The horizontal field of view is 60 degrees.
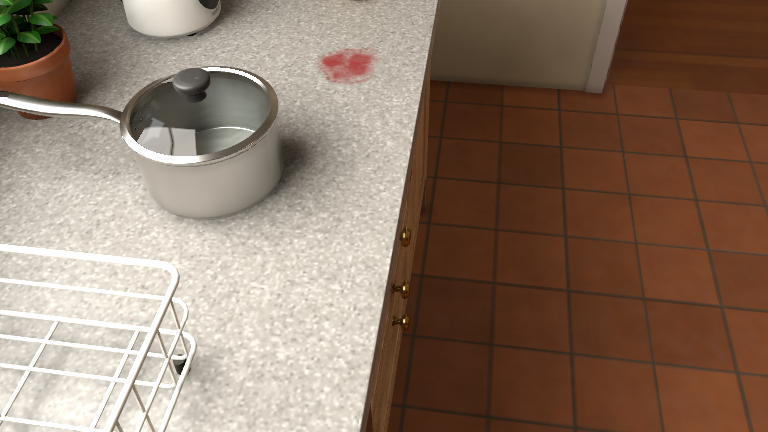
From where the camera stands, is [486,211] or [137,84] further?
[486,211]

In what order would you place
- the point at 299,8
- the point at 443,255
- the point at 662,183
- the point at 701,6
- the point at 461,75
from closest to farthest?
the point at 299,8
the point at 443,255
the point at 662,183
the point at 461,75
the point at 701,6

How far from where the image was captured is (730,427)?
61.14 inches

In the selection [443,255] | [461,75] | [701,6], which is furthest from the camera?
[701,6]

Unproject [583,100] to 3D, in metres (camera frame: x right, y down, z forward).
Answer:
(0.714, -0.414, 2.406)

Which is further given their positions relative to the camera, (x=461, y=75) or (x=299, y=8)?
(x=461, y=75)

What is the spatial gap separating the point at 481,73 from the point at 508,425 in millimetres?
1347

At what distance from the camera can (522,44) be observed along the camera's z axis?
234.5 cm

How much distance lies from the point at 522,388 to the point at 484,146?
895 millimetres

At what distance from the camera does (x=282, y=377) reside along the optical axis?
2.109 ft

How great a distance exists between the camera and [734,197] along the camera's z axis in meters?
2.059

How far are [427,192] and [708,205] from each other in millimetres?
852

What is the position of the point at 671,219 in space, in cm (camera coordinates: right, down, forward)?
(85.7, 1.0, 200.2)

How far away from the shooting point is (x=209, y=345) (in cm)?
66.9

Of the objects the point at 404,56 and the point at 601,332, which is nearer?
the point at 404,56

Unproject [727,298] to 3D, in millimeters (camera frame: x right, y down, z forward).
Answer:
(921, 221, 1802)

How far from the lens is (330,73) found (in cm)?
98.5

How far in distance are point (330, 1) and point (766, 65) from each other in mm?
2087

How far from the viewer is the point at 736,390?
161.7 centimetres

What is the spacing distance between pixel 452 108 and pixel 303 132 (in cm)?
156.0

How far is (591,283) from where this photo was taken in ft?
6.054

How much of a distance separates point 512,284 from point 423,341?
0.310 metres

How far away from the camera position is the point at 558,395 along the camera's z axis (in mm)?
1617
